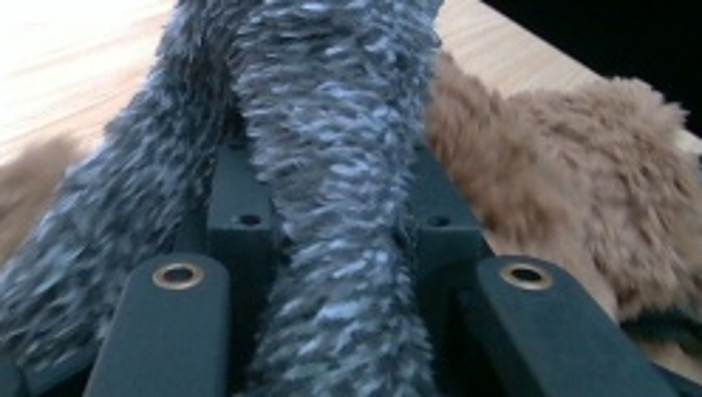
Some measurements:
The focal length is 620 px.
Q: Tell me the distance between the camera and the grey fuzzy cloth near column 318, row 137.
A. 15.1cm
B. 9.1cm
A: B
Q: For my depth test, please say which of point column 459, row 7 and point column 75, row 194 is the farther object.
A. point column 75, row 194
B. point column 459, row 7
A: B
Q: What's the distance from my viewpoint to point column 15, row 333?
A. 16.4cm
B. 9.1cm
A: B
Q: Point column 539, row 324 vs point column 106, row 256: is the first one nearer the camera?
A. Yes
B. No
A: A
